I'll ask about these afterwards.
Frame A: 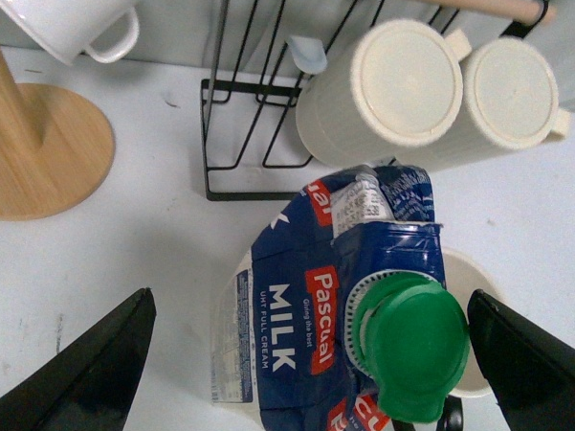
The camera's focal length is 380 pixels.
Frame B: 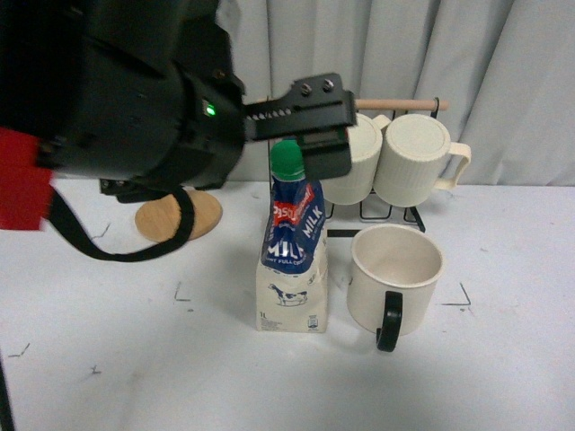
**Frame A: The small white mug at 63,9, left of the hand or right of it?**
left

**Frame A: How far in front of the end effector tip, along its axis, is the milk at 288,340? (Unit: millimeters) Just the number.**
18

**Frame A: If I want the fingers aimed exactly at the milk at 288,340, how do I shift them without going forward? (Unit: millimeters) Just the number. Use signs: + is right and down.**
[-2, 39]

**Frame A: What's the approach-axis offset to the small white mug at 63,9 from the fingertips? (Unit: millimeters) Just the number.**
149

